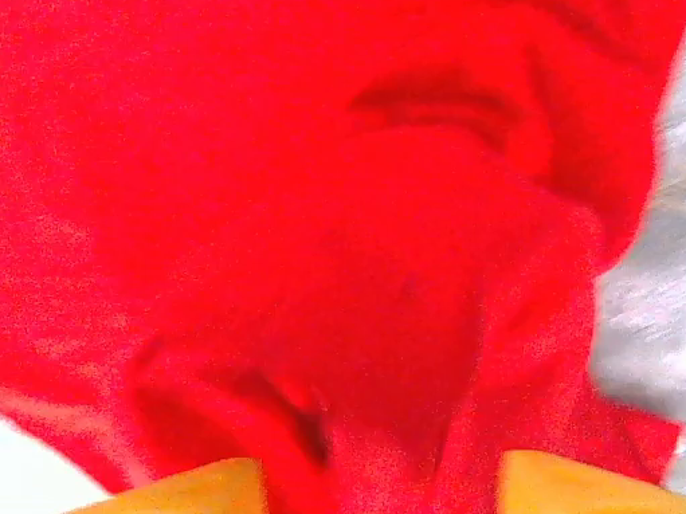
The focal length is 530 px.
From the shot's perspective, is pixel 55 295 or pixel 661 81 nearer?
pixel 661 81

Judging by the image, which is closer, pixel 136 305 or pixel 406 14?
pixel 406 14

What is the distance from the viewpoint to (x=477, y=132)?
19.6 cm

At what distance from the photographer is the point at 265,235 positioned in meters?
0.246

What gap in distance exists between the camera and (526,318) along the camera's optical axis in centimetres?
17.2

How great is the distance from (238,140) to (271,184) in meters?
0.025

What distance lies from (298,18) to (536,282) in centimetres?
14.5

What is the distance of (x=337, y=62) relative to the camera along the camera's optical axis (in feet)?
0.717

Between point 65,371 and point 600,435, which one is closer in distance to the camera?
point 600,435

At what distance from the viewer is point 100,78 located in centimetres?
26.3

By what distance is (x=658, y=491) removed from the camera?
7.0 centimetres

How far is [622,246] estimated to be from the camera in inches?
7.84

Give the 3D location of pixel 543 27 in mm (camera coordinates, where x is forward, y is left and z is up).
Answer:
(185, -71, 82)

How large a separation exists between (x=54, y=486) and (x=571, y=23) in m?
0.395

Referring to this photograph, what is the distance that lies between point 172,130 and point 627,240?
0.678ft

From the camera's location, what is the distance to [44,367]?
0.321m

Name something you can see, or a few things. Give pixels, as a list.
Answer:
- red t-shirt (349, 228)

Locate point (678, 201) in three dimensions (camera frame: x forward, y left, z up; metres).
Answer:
(0.192, -0.128, 0.021)
